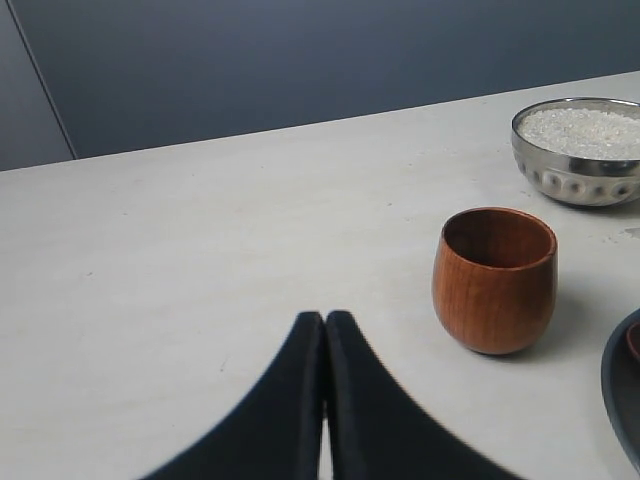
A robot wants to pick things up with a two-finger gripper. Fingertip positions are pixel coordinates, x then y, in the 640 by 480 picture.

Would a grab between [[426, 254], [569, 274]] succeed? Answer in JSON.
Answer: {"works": true}

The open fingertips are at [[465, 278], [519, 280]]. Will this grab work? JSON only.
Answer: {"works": false, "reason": "too_narrow"}

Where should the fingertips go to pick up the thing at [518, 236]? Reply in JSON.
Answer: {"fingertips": [[422, 265], [572, 286]]}

